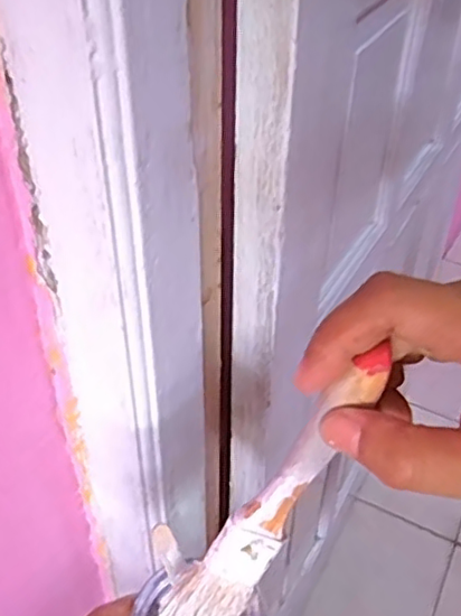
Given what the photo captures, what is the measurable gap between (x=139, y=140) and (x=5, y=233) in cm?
9.4

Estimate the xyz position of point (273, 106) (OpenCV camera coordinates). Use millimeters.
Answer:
(24, -112, 366)

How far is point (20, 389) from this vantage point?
0.41 m

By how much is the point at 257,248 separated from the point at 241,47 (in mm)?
129

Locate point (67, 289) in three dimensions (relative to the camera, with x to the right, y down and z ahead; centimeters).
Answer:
(-8.8, -1.0, 36.7)

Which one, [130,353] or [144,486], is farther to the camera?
[144,486]

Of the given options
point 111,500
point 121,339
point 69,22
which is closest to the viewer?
point 69,22

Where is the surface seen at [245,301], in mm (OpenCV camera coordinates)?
(11, -5, 476)

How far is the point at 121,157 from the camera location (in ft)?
0.98

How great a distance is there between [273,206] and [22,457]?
22.6 centimetres

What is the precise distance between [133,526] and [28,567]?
0.255ft

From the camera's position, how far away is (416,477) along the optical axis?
8.39 inches

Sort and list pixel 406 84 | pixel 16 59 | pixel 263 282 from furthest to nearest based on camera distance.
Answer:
1. pixel 406 84
2. pixel 263 282
3. pixel 16 59

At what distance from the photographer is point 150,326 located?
372mm

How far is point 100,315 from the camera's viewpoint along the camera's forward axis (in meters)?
0.37

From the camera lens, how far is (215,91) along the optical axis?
363 millimetres

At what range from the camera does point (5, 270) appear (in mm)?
355

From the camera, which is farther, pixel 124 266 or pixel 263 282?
pixel 263 282

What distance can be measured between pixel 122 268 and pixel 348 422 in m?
0.16

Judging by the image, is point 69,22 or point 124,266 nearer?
point 69,22

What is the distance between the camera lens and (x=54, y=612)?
0.56m

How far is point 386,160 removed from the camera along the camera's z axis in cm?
64.6

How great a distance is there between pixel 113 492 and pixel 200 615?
0.22m
